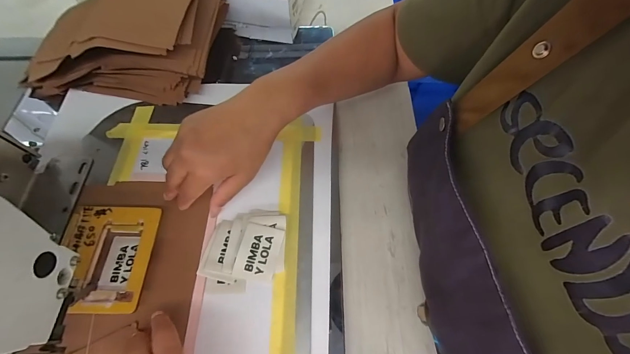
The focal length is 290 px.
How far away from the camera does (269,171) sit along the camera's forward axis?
35.9cm

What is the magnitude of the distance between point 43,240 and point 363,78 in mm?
334

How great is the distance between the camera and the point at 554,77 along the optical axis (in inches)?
7.34

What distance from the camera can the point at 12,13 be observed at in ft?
1.688

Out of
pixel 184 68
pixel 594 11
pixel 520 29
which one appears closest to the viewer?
pixel 594 11

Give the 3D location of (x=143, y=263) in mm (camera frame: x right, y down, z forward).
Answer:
(-175, 88, 294)

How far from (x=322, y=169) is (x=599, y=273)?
25.7 cm

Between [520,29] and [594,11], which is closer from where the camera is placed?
[594,11]

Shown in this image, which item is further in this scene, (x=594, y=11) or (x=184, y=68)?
(x=184, y=68)

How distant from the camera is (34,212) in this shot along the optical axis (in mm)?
302

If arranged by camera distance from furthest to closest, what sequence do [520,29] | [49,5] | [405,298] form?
[49,5], [405,298], [520,29]

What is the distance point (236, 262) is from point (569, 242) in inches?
10.57

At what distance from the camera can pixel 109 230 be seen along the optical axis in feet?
1.013

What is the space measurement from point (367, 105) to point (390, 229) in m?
0.187

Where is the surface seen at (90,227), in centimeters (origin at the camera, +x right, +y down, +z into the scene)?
(-23.8, 5.4, 30.5)

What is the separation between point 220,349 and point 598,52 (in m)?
0.364

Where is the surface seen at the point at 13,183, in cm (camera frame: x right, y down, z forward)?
(-31.5, 0.7, 30.0)

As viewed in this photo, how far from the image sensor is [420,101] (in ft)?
1.810

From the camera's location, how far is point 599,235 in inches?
5.95

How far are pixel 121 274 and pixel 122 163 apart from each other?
0.142 m

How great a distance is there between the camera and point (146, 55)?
0.354 metres

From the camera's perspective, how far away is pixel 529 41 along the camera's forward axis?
0.200 meters

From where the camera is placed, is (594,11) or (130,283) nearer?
(594,11)
